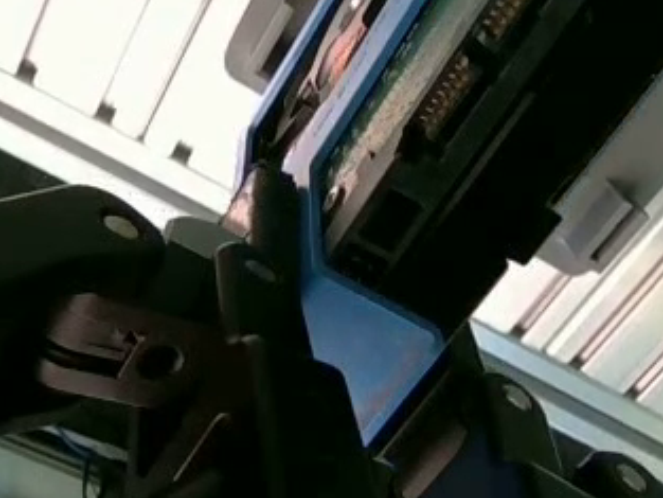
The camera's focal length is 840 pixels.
I'd like the distance from the camera to point (428, 327).
Options: 8.1 centimetres | 13.4 centimetres
=> 13.4 centimetres
From the camera's point of view, how much farther is point (628, 221) than point (498, 123)?
Options: 26.7 centimetres | 17.2 centimetres | 41.4 centimetres | 64.3 centimetres
=> 26.7 centimetres
What's the depth of point (405, 314) in this frame?
Options: 23.5 centimetres | 13.3 centimetres
=> 13.3 centimetres
Can you estimate how far point (342, 251) is from point (428, 327)?
=> 1.8 centimetres
